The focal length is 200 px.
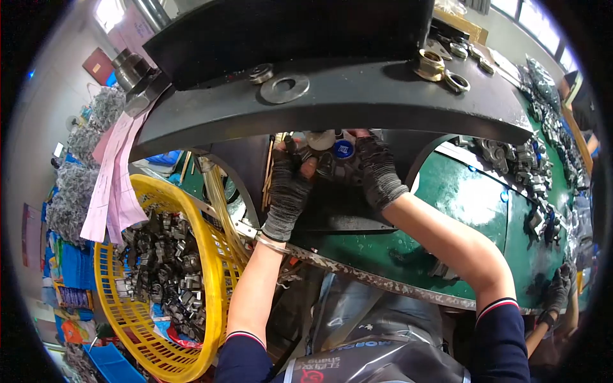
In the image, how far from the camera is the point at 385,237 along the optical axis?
12.28 inches

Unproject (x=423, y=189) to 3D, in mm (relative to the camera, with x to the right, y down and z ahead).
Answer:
(221, -18, 326)

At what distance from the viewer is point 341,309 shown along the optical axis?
0.415 metres

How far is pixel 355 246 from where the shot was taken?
1.045ft

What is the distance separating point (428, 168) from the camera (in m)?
0.333

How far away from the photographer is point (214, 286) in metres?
0.264

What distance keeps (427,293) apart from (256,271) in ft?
0.946

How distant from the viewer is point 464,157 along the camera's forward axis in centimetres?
32.2

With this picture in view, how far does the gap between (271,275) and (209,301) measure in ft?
0.368

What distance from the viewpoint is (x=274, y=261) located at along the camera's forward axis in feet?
0.928

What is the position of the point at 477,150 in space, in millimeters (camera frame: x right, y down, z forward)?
(407, -117, 324)

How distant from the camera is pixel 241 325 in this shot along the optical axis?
0.245 m

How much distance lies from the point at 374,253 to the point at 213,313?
28.2 cm

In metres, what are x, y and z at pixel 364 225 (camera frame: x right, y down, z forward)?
(0.094, 0.043, 0.310)

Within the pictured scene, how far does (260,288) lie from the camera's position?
0.872 ft
